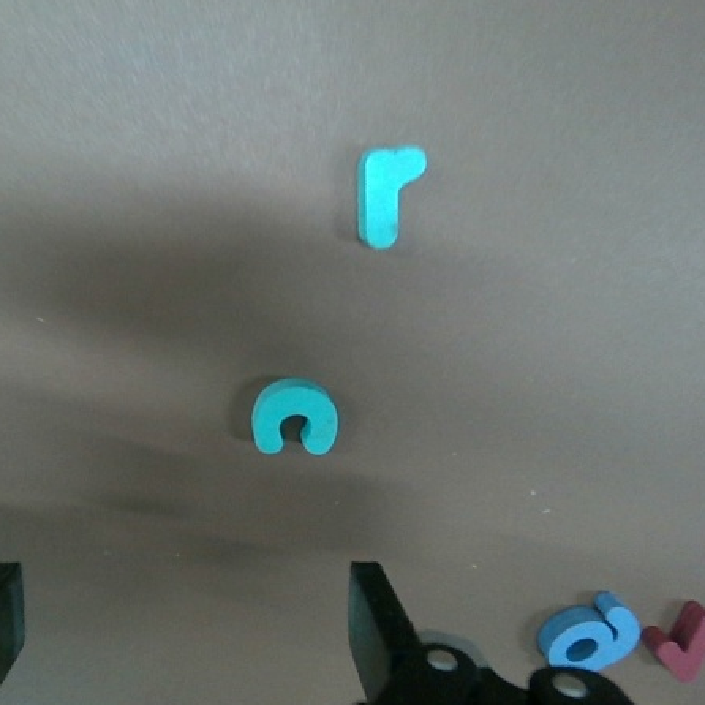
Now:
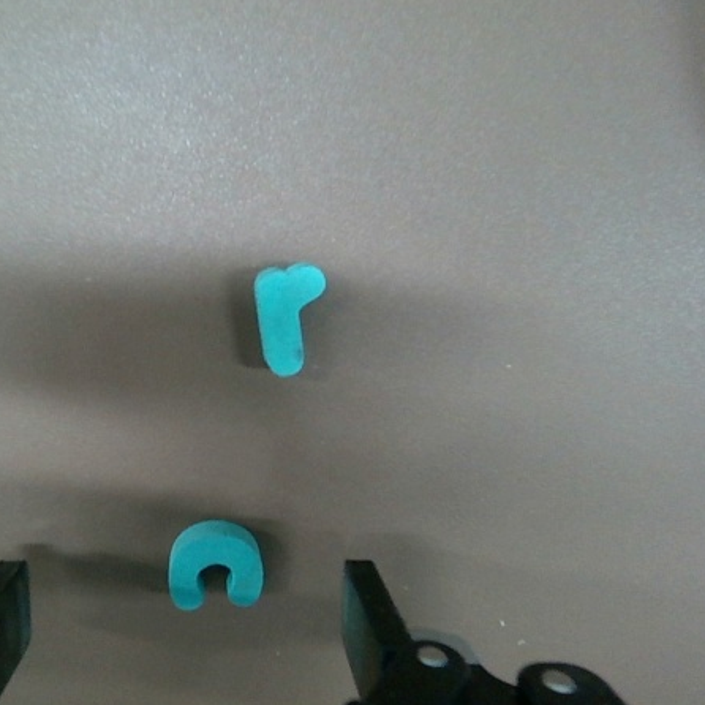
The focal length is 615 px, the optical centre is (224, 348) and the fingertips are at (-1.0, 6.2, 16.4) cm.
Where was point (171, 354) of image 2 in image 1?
[279, 221]
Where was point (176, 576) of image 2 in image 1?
[260, 422]
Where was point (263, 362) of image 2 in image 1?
[361, 234]
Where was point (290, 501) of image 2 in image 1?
[366, 367]
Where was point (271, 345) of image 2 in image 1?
[370, 219]
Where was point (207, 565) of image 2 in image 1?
[289, 415]
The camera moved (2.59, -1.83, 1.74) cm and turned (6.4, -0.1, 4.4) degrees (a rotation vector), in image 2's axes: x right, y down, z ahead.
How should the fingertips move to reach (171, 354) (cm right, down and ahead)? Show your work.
In image 1: (279, 221)
Lens distortion: small
Without the rotation = (279, 221) rotated by (-6.4, 0.1, -4.4) degrees = (272, 287)
Disparity in x = 272 - 171 = 101 px
Pixels from centre = 272 - 224 = 48 px
Depth = (focal length * move right - pixels from centre * move ahead) / disparity = (615 * 2.59 - 48 * 1.74) / 101 = (1592.85 - 83.52) / 101 = 1509.33 / 101 = 14.9 cm
Right of the camera = (x - centre x) * depth / focal length = (171 - 224) * 14.9 / 615 = -1.3 cm
Down from the camera = (y - centre y) * depth / focal length = (354 - 348) * 14.9 / 615 = 0.1 cm
Offset = (right, down, depth) - fingertips = (-1.3, 0.1, 14.9) - (-1.0, 6.2, 16.4) = (-0.3, -6.1, -1.5) cm
Would closing now pinch that exact spot? no
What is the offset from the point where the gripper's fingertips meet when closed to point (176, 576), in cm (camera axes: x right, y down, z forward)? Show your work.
In image 1: (260, 422)
Lens distortion: small
Without the rotation = (260, 422) rotated by (-6.4, 0.1, -4.4) degrees = (270, 490)
Disparity in x = 270 - 176 = 94 px
Pixels from centre = 270 - 224 = 46 px
Depth = (focal length * move right - pixels from centre * move ahead) / disparity = (615 * 2.59 - 46 * 1.74) / 94 = (1592.85 - 80.04) / 94 = 1512.81 / 94 = 16.1 cm
Right of the camera = (x - centre x) * depth / focal length = (176 - 224) * 16.1 / 615 = -1.3 cm
Down from the camera = (y - centre y) * depth / focal length = (576 - 348) * 16.1 / 615 = 6.0 cm
Offset = (right, down, depth) - fingertips = (-1.3, 6.0, 16.1) - (-1.0, 6.2, 16.4) = (-0.3, -0.2, -0.3) cm
Would closing now pinch that exact spot? yes
